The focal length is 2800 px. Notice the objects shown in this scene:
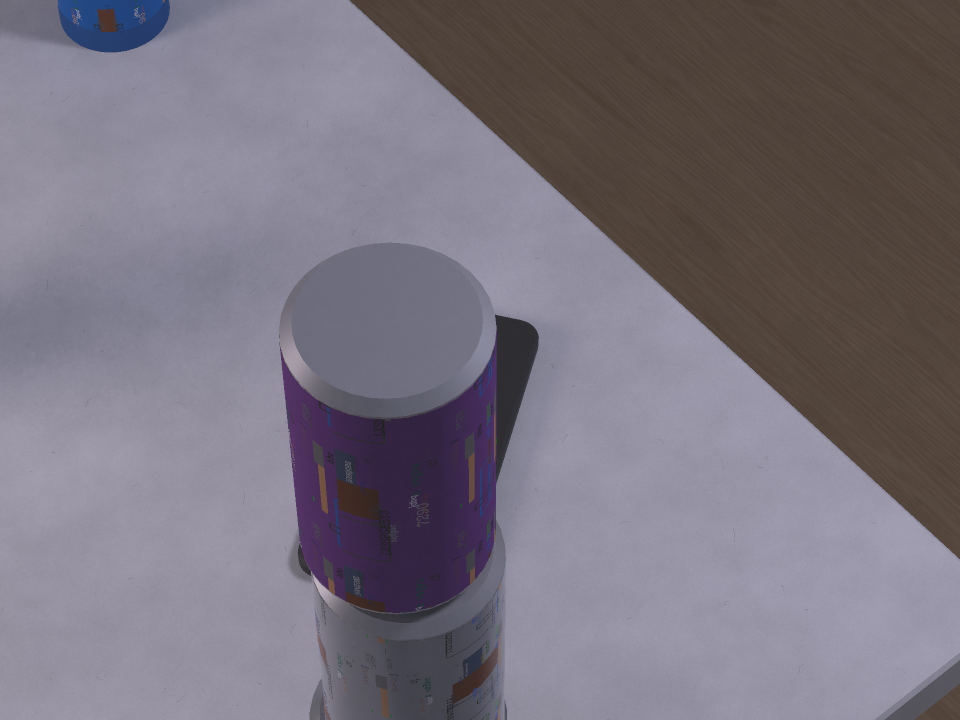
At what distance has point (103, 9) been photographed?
4.458ft

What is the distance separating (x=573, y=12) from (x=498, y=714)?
166.5 cm

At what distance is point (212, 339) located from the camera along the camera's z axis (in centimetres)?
128.1

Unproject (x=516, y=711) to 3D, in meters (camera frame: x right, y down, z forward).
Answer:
(0.015, 0.147, 1.168)

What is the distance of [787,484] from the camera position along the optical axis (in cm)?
123.4

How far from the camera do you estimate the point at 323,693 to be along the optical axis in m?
1.01

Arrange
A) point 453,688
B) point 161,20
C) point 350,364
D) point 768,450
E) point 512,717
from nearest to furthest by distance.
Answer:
point 350,364 < point 453,688 < point 512,717 < point 768,450 < point 161,20

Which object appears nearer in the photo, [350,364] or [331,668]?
[350,364]

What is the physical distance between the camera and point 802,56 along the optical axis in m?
2.58

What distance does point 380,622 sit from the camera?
36.45 inches

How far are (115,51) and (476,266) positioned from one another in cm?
22.3

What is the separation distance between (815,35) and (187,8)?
4.210 ft

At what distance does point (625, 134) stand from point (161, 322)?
1.28 meters

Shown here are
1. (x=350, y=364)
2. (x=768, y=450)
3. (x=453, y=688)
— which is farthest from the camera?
(x=768, y=450)

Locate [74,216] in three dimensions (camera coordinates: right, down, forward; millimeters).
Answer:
(-192, -68, 1323)

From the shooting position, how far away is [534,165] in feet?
8.21

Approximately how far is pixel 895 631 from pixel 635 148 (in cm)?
136.0

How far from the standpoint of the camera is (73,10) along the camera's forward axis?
4.483ft

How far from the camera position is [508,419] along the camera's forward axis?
124.4 cm

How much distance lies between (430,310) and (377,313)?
0.053ft

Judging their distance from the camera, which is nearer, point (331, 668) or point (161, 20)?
point (331, 668)

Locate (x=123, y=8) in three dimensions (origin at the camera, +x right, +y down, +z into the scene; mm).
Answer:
(-173, -171, 1361)
